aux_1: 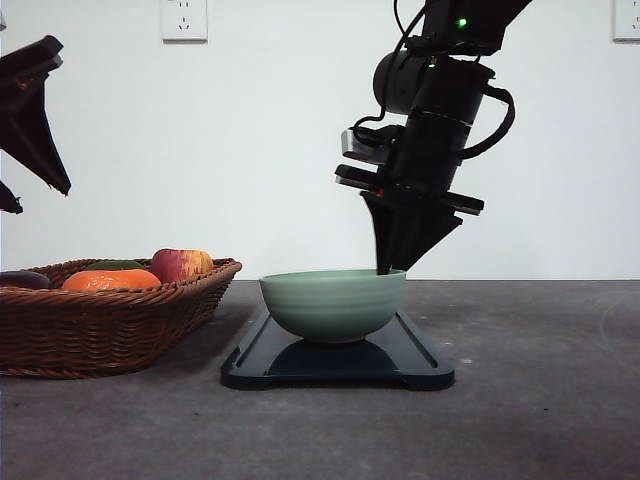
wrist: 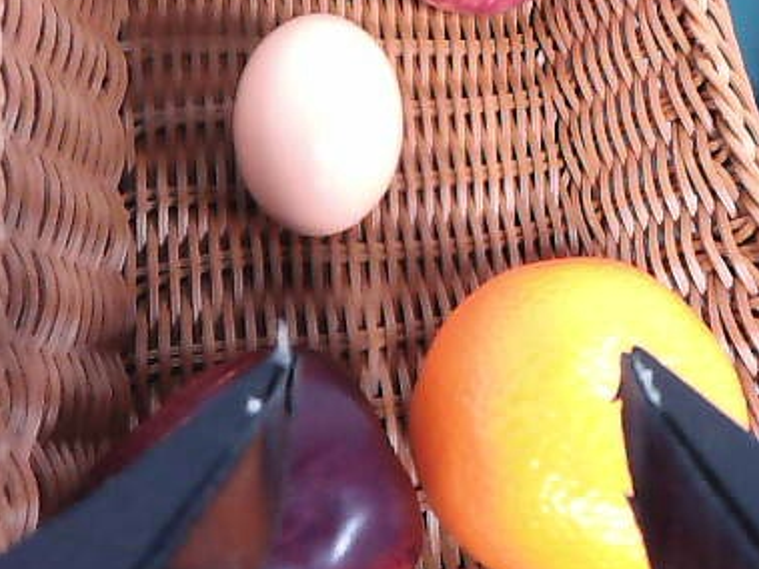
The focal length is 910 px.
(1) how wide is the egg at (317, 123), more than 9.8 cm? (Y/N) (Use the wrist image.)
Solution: N.
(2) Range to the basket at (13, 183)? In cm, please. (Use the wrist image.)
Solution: 18.6
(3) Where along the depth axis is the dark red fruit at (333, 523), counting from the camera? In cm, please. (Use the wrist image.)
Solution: 17.0
